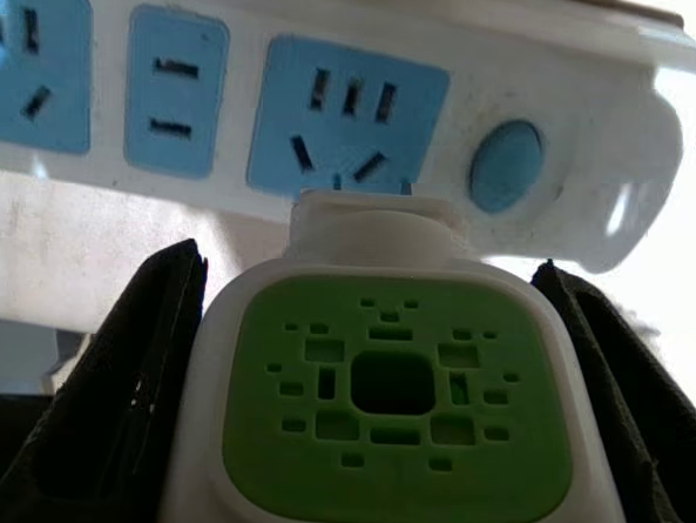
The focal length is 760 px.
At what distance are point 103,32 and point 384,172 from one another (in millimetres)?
69

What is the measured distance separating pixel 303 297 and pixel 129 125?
99 millimetres

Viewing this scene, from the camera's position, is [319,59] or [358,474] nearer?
[358,474]

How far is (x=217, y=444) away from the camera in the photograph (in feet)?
0.246

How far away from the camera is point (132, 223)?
208 mm

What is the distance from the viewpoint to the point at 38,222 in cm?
21.1

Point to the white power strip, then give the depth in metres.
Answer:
(207, 69), 0.164 metres

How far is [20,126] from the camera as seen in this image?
0.170m

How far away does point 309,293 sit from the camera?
0.296 feet

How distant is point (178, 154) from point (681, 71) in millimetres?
112

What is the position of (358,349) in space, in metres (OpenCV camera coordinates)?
(0.001, 0.010, 0.084)

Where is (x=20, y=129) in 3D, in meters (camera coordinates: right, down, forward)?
(-0.075, -0.030, 0.170)

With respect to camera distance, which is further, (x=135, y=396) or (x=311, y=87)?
(x=311, y=87)

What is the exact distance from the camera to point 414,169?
0.179 m

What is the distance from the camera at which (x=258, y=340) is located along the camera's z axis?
85 millimetres

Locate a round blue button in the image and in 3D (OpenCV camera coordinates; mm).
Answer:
(504, 166), at (35, -22, 178)

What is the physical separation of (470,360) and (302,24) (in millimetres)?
99

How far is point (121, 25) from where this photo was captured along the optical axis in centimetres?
15.8
